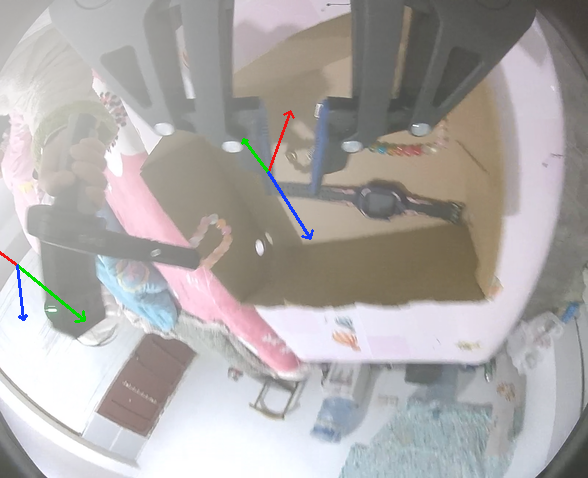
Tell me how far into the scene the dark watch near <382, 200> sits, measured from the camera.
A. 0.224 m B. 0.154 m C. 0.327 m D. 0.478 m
A. 0.224 m
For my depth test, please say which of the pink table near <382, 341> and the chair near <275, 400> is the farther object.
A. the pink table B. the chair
B. the chair
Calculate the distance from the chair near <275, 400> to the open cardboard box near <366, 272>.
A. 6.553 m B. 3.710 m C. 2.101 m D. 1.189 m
C. 2.101 m
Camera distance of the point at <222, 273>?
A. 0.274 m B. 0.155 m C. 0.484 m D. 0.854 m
A. 0.274 m
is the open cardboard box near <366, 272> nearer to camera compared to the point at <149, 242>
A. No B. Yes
A. No
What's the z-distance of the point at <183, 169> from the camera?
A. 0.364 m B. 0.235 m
B. 0.235 m
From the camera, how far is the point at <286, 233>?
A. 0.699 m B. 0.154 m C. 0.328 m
C. 0.328 m
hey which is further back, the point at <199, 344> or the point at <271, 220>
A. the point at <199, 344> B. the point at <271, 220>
A. the point at <199, 344>
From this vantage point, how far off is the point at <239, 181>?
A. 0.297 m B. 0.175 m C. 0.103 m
A. 0.297 m
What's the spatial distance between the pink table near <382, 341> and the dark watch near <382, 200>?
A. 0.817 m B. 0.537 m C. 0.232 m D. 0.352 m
D. 0.352 m
